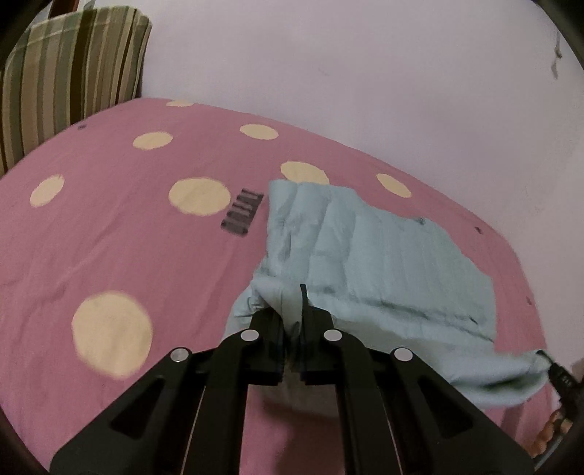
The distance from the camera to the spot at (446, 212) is 569 mm.
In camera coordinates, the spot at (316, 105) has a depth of 630 mm.
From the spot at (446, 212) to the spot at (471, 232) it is 111 mm.
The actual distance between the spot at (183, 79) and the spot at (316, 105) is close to 533 mm.
